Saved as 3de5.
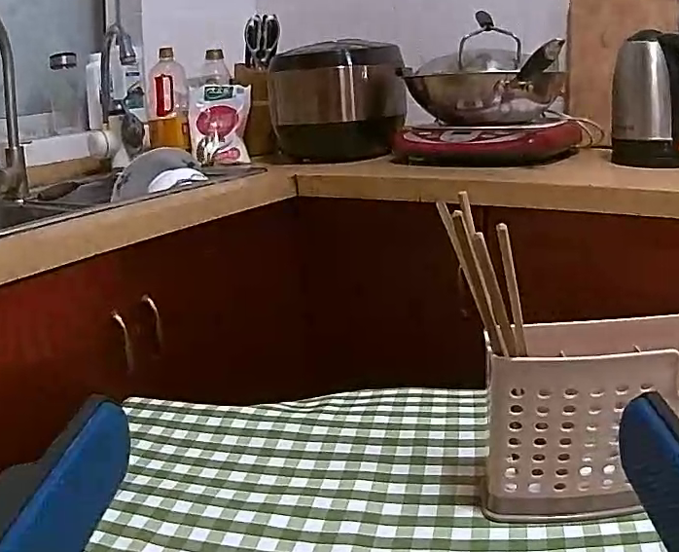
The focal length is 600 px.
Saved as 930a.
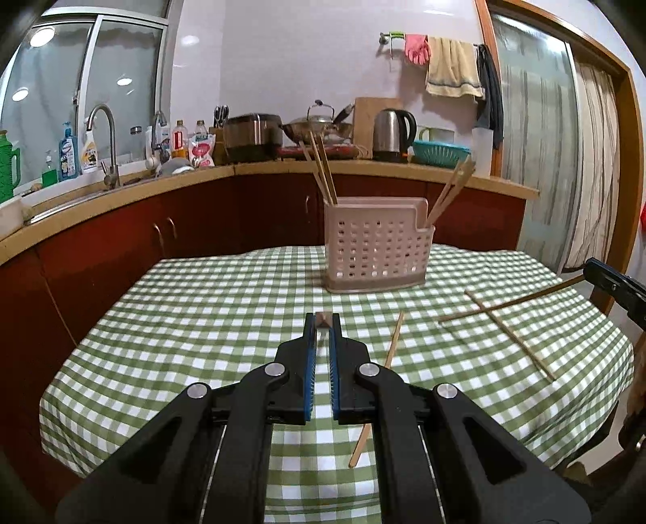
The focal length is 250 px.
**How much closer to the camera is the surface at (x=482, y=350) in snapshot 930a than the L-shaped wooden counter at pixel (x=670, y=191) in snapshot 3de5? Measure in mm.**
434 mm.

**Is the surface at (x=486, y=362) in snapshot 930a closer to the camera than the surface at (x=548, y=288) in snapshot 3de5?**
Yes.

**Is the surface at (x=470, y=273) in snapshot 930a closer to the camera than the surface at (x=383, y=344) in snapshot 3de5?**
Yes.

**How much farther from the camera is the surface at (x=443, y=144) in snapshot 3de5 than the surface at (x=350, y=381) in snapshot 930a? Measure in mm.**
924 mm.

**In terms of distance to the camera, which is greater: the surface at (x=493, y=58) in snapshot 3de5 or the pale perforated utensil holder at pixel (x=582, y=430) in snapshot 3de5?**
The surface at (x=493, y=58) in snapshot 3de5.

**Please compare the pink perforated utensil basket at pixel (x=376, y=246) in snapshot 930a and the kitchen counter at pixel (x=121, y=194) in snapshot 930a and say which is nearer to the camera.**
The pink perforated utensil basket.

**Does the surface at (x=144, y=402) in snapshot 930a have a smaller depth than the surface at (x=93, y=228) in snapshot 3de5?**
Yes.

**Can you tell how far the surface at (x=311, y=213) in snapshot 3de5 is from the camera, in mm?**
1070 mm.

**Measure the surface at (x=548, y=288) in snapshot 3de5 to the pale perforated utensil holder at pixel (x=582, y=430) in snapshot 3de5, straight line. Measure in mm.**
486 mm.

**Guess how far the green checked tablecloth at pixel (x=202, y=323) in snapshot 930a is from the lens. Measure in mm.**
330 mm.

